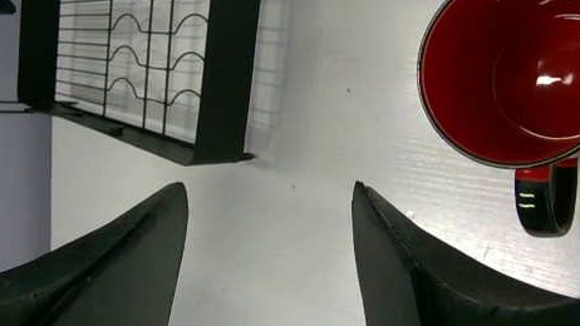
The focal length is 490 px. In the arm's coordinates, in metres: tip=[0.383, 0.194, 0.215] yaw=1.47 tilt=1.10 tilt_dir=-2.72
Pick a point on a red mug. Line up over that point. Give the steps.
Red mug: at (535, 69)
Where the gripper would land: (511, 168)
Offset right in the picture ≈ 0.016 m
Offset up in the picture ≈ 0.057 m
Picture right, in the arm's axes = (cos(yaw), sin(yaw)) = (cos(1.47), sin(1.47)) = (0.101, 0.995)
Picture up, in the arm's axes = (-sin(yaw), cos(yaw)) = (-0.995, 0.101)
Move = offset right × picture right + offset up × picture up = 0.016 × (0.101, 0.995) + 0.057 × (-0.995, 0.101) = (-0.055, 0.022) m
New position = tip + move = (0.383, 0.194) + (-0.055, 0.022) = (0.328, 0.216) m
Distance to move = √((-0.055)² + 0.022²) = 0.059 m
Lined up already (within 0.02 m)? 0.059 ≥ 0.02, so no
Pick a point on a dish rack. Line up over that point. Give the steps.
Dish rack: at (139, 18)
Where the gripper would land: (511, 168)
Offset right in the picture ≈ -0.378 m
Offset up in the picture ≈ 0.147 m
Picture right, in the arm's axes = (cos(yaw), sin(yaw)) = (cos(1.47), sin(1.47)) = (0.101, 0.995)
Picture up, in the arm's axes = (-sin(yaw), cos(yaw)) = (-0.995, 0.101)
Move = offset right × picture right + offset up × picture up = -0.378 × (0.101, 0.995) + 0.147 × (-0.995, 0.101) = (-0.184, -0.361) m
New position = tip + move = (0.383, 0.194) + (-0.184, -0.361) = (0.199, -0.167) m
Distance to move = √((-0.184)² + (-0.361)²) = 0.405 m
Lined up already (within 0.02 m)? 0.405 ≥ 0.02, so no
